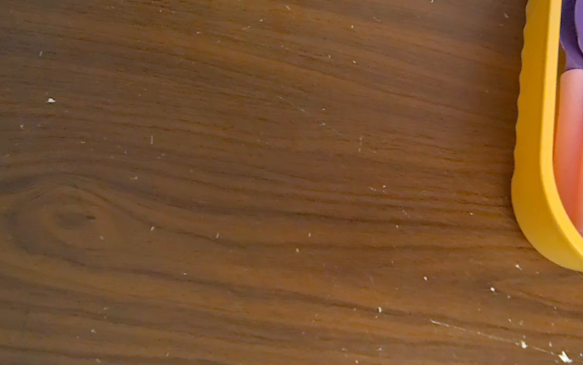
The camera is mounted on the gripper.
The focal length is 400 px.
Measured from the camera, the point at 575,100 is 19.7 centimetres away.
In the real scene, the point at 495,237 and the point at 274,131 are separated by 14.2 centimetres, point to point.
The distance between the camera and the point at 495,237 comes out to 21.1 centimetres.
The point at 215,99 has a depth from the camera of 24.8 centimetres.
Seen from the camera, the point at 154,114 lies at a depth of 25.1 centimetres.
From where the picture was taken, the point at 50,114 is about 25.8 centimetres away.
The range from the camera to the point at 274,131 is 24.0 centimetres.
